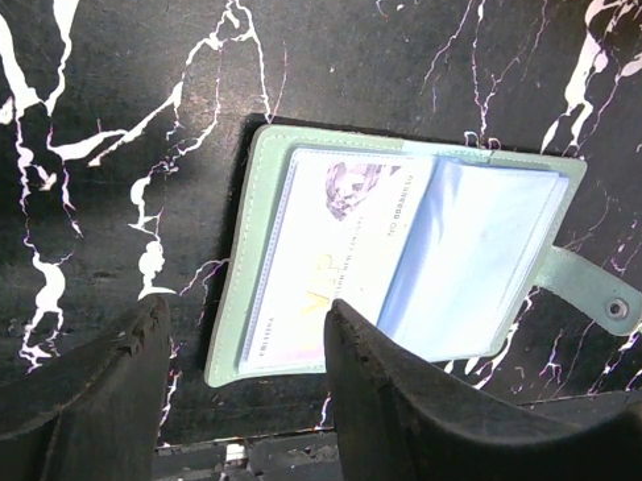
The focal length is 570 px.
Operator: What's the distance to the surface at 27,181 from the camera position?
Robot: 15.8 centimetres
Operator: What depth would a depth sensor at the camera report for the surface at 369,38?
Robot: 18.8 centimetres
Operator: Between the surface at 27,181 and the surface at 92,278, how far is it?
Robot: 4.0 centimetres
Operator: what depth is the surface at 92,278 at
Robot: 18.2 centimetres
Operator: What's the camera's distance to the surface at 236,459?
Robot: 26.1 centimetres
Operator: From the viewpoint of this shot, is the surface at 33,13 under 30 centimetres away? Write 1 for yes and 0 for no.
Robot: 1
